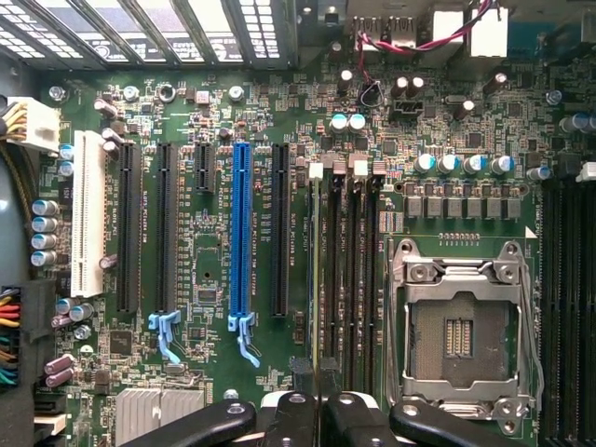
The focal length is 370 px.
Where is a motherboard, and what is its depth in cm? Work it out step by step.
Position in the image: (257, 235)
Opposite edges: (35, 251), (578, 251)
Apparent span = 578 − 35 = 543 px
True span ≈ 28.8 cm
Depth = focal length × true span / apparent span = 370 × 28.8 / 543 = 19.6 cm
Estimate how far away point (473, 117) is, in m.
0.20
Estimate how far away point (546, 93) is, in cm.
19.6
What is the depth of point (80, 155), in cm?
18.8
